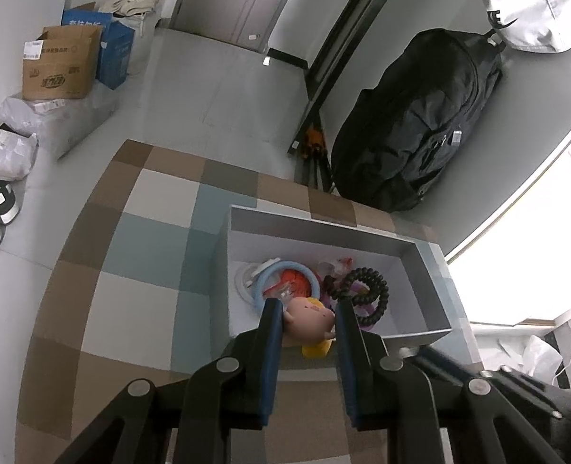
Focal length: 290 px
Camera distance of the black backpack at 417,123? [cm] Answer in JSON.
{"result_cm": 45.4}
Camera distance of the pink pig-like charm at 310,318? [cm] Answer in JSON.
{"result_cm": 11.6}
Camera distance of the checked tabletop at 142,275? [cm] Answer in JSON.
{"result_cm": 20.2}
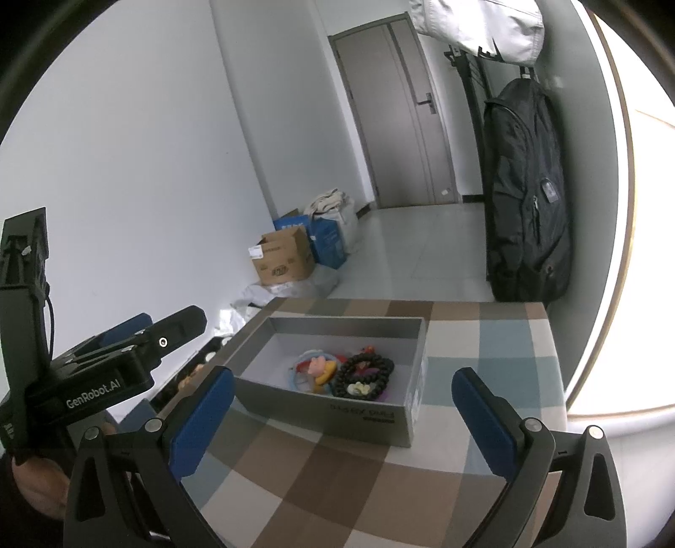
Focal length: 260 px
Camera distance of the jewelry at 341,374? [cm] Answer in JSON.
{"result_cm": 23.9}
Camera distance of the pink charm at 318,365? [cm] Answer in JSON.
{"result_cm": 25.0}
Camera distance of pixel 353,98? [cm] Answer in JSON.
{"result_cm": 201.0}
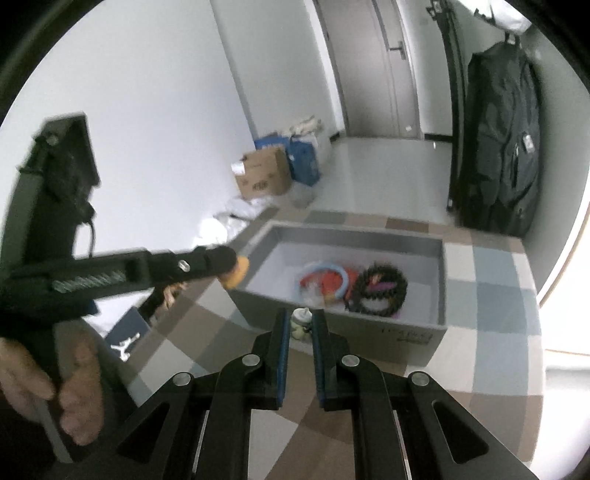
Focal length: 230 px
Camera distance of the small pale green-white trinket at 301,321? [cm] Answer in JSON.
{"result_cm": 11.9}
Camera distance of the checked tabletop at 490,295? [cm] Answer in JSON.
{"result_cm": 17.7}
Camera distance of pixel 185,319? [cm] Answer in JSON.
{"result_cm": 25.3}
